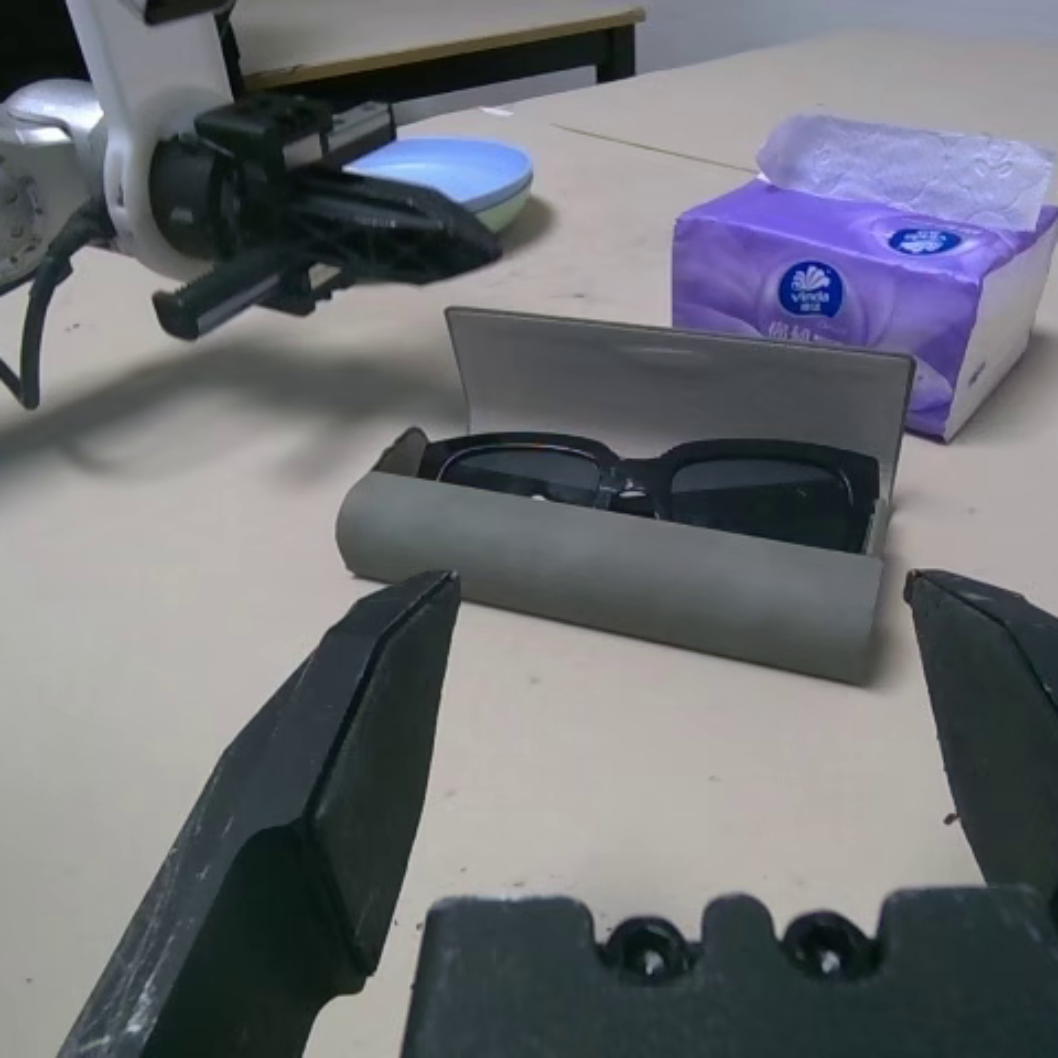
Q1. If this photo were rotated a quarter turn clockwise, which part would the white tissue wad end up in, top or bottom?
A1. Bottom

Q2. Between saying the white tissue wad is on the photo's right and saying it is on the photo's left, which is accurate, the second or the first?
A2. The first

